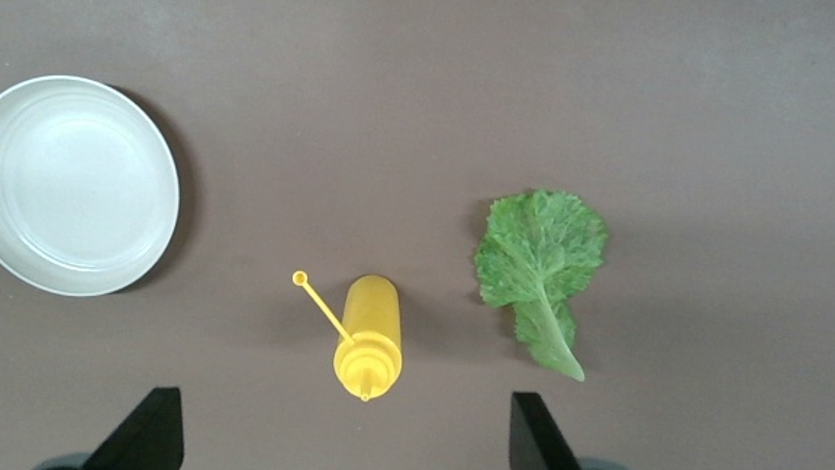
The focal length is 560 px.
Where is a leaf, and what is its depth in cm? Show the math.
Location: (539, 251)
Edges: (525, 342), (550, 192)
Apparent span = √((550 - 525)² + (342 - 192)²) = 152 px
Real span ≈ 13.9 cm
Depth = focal length × real span / apparent span = 560 × 13.9 / 152 = 51.2 cm
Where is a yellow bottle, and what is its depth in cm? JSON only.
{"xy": [370, 360], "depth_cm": 38.0}
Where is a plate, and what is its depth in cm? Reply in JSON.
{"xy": [70, 176], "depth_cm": 51.7}
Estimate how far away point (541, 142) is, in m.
0.50
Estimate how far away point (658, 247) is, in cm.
51.1
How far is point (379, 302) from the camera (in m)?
0.46
